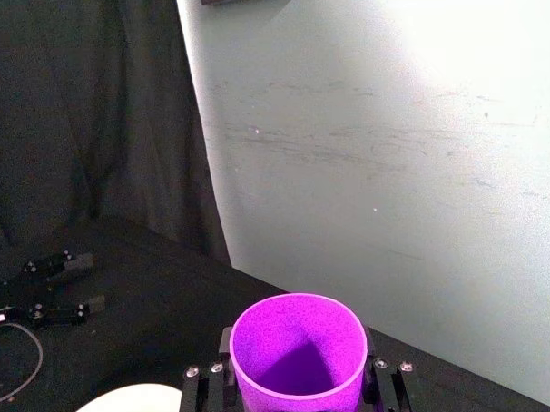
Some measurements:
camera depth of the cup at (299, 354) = 16.3cm
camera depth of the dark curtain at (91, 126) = 84.2cm
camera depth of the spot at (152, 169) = 96.7cm
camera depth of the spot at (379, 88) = 66.7cm
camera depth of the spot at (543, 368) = 65.4cm
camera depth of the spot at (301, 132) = 81.0cm
